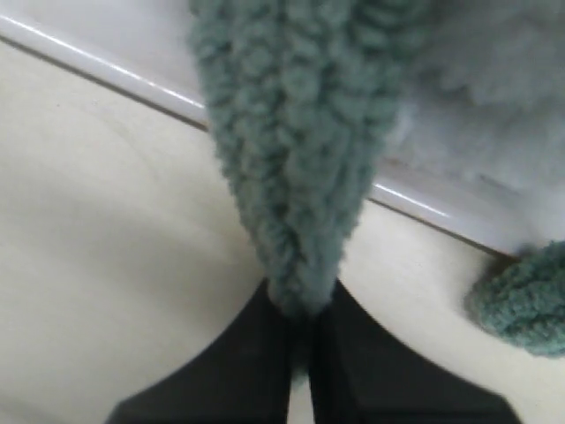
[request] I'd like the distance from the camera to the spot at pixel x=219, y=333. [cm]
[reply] Roughly 14.2 cm from the viewpoint.
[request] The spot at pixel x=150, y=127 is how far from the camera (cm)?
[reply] Around 13.5 cm.
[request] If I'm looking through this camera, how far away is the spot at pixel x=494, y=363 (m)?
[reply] Around 0.157 m.
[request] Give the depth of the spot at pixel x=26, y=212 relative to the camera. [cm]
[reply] 13.0 cm.
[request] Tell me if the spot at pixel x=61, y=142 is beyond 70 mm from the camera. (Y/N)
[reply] Y
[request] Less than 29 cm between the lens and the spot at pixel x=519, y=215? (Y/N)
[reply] Y
